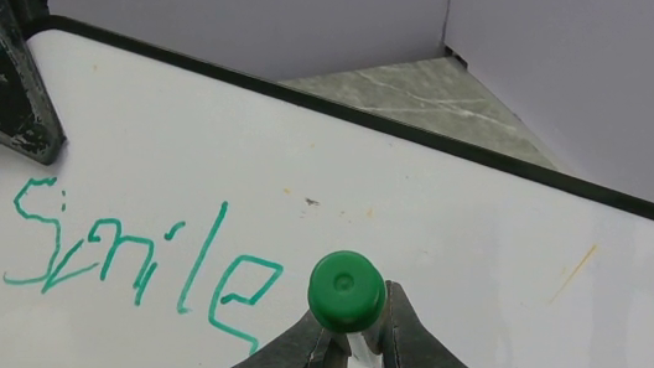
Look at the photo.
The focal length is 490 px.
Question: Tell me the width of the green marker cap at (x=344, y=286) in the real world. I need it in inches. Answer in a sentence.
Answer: The green marker cap at (x=344, y=286) is approximately 0.6 inches in width.

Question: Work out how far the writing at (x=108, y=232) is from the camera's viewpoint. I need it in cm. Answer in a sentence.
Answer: Along the camera's viewing axis, the writing at (x=108, y=232) is 20.7 centimetres out.

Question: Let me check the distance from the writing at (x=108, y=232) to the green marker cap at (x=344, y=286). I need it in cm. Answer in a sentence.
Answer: The writing at (x=108, y=232) and the green marker cap at (x=344, y=286) sit about 15.8 centimetres from each other.

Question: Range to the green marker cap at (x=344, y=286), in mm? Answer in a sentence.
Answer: The estimated depth of the green marker cap at (x=344, y=286) from the camera is 95 millimetres.

